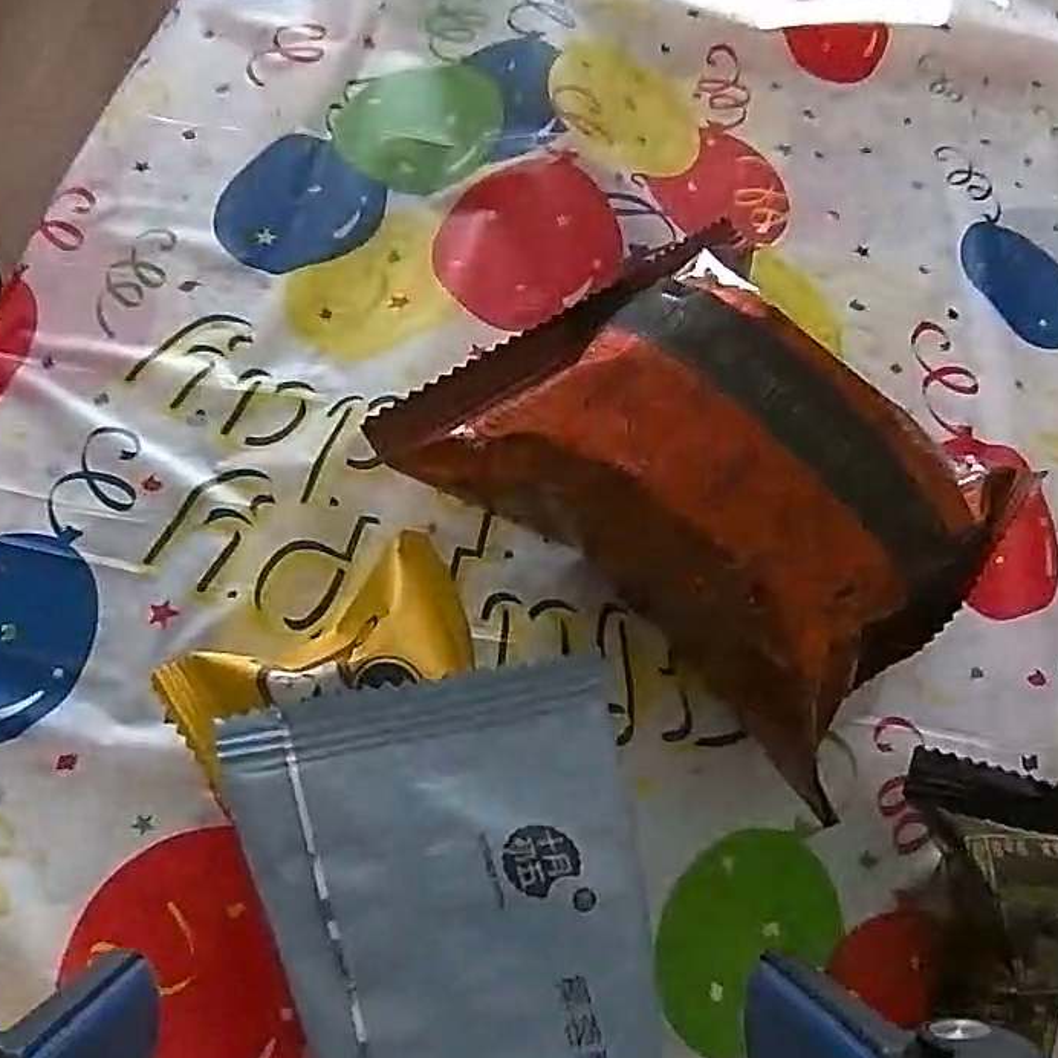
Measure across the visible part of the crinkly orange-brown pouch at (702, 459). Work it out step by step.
True size ≈ 8.9 cm
Edge pixels: (536, 324), (926, 643)
Apparent size = √((926 - 536)² + (643 - 324)²) = 504 px
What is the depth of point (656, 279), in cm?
19.8
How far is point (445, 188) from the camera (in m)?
0.261
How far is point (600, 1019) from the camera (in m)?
0.164
